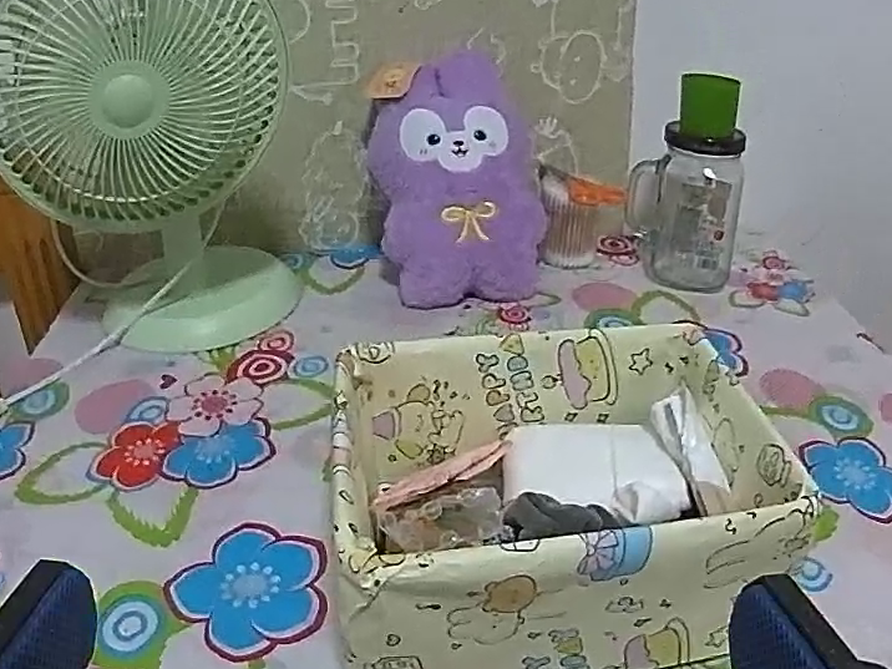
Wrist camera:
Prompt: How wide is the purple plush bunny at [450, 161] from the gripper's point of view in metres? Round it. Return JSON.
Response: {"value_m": 0.13}

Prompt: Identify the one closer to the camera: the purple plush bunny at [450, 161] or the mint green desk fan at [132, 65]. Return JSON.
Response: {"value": "mint green desk fan"}

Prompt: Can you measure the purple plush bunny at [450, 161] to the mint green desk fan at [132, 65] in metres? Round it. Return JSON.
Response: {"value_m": 0.27}

